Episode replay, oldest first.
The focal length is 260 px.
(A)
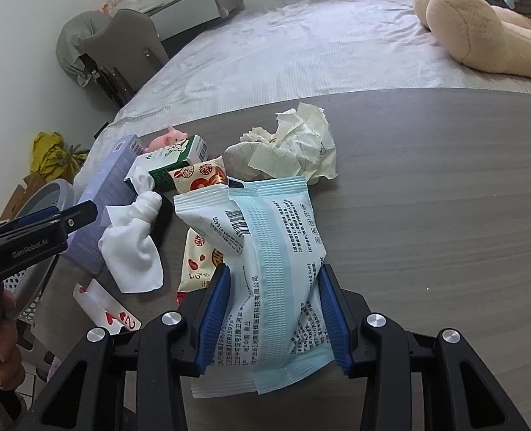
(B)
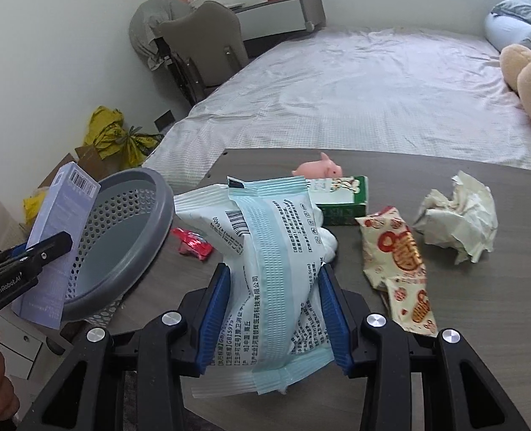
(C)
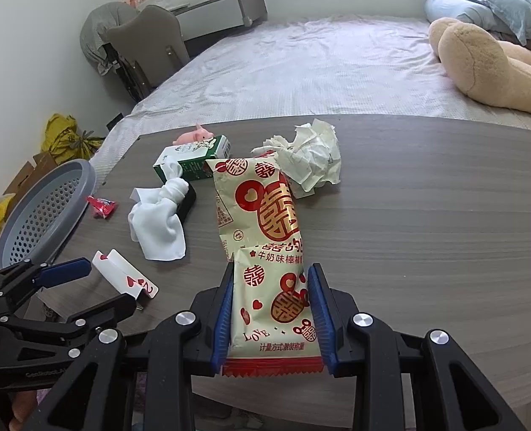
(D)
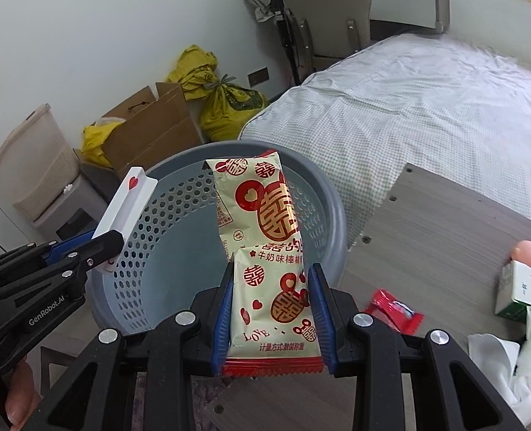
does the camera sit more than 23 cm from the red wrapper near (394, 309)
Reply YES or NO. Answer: NO
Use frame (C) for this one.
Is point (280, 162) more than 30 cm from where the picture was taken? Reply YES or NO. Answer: NO
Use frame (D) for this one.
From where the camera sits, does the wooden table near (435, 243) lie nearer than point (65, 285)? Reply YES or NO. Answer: NO
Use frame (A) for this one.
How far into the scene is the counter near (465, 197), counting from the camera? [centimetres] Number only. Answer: 13.8
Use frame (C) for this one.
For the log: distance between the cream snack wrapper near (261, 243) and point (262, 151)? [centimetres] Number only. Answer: 9.8
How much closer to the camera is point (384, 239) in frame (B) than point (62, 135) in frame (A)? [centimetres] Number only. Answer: 99.8
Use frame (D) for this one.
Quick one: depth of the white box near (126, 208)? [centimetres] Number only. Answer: 18.2
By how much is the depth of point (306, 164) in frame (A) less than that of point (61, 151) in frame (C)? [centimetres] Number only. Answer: 91.7
